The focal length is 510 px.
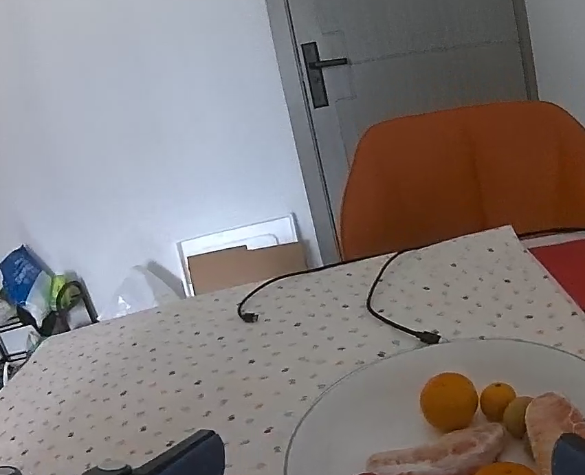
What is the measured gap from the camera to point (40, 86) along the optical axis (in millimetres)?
1865

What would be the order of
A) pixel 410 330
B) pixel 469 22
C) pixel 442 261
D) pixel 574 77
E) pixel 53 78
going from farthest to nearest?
pixel 53 78 > pixel 469 22 > pixel 574 77 > pixel 442 261 > pixel 410 330

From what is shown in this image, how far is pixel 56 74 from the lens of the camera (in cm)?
184.8

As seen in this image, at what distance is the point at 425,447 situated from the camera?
0.29 m

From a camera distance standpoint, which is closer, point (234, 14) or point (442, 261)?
point (442, 261)

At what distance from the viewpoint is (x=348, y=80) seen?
178.0 cm

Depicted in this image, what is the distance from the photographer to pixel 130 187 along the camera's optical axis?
1.97 m

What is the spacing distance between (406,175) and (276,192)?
1.12 metres

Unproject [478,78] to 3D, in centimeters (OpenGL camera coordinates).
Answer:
(65.1, 60.1, -172.7)

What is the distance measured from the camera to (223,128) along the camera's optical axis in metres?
1.87

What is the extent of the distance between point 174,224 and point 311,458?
1.77 meters

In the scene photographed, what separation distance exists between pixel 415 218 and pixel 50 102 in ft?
5.53

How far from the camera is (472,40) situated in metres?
1.69

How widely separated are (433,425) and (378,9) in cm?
167.6

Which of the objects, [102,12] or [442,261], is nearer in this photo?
[442,261]

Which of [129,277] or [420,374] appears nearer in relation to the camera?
[420,374]

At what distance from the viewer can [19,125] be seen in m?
1.92

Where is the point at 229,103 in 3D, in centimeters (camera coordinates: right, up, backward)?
(-24.2, 49.4, -184.5)

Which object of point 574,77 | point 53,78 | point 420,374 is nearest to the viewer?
point 420,374

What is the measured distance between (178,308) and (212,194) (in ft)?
4.21

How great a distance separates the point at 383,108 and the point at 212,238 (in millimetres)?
805

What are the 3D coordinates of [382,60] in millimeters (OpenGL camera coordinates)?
(298, 641, -1746)

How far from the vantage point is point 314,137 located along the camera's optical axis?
1846 mm
